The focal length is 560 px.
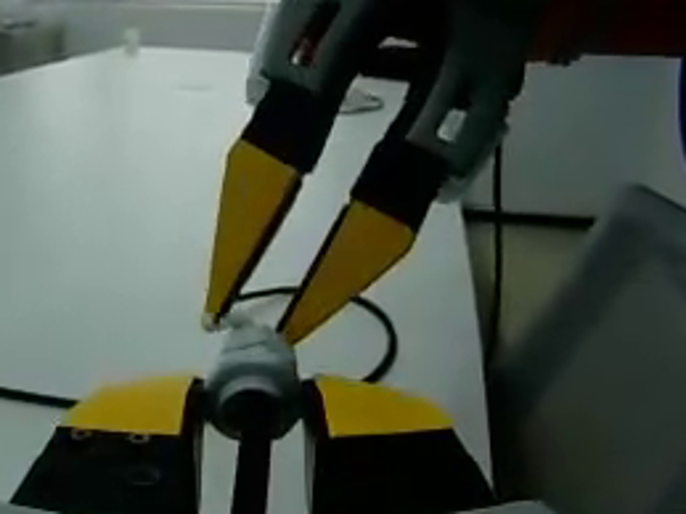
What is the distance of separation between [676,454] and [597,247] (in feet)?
0.502

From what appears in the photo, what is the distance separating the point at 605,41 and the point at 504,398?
0.856 feet

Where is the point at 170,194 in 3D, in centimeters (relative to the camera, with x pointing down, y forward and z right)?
(-7.4, 67.3, -21.3)

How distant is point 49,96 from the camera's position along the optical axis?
44.64 inches

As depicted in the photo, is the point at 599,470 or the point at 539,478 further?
the point at 539,478

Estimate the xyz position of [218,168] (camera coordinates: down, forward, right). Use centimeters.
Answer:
(-12.5, 77.5, -17.6)

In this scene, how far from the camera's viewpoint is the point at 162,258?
0.526 meters

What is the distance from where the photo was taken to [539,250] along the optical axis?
2.422 metres

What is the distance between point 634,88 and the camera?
86.69 inches

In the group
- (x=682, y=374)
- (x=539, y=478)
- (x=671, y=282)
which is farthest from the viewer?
(x=539, y=478)

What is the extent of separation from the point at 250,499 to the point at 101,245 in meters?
0.494

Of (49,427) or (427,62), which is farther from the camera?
(49,427)

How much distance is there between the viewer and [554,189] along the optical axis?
8.107 ft

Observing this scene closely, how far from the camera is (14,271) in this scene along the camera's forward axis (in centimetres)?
45.9

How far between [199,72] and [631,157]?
6.402ft

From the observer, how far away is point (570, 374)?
1.135 ft

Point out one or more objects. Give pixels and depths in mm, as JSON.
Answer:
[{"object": "gland", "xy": [247, 377], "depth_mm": 112}]

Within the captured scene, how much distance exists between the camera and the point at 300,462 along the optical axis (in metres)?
0.322
